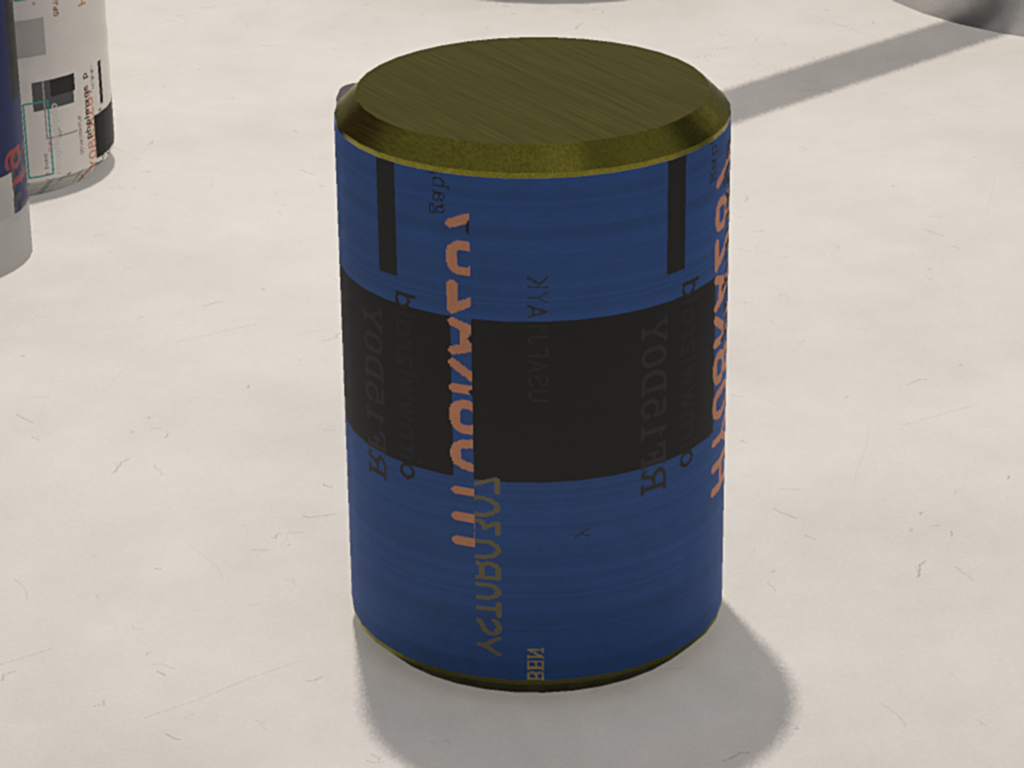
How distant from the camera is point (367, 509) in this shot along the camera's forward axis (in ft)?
1.821

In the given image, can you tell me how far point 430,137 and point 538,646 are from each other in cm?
10.0

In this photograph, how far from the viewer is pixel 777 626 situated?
22.73 inches

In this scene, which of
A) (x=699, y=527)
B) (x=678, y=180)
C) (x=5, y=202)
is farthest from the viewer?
(x=5, y=202)

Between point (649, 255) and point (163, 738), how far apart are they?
0.128m

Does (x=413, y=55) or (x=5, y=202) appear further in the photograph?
(x=5, y=202)

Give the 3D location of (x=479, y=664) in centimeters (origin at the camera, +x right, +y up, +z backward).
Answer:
(-0.6, -5.3, -54.9)

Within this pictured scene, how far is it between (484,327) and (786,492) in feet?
0.442

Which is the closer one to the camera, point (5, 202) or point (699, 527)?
point (699, 527)

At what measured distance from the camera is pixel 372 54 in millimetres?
940

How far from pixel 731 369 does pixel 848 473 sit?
0.063m

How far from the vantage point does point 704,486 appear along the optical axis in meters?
0.552

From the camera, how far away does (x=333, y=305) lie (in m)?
0.738

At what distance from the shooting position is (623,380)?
1.731 ft

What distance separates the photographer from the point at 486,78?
0.546 meters

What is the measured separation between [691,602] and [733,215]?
0.255 metres

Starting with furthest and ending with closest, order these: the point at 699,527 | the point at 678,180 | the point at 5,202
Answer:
the point at 5,202 > the point at 699,527 > the point at 678,180

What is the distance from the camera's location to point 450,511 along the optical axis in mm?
538

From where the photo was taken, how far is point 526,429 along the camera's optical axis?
1.731 feet

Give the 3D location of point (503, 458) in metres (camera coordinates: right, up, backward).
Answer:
(-0.002, -0.014, -0.530)

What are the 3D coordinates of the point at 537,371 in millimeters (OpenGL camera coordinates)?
(5, 2, -523)
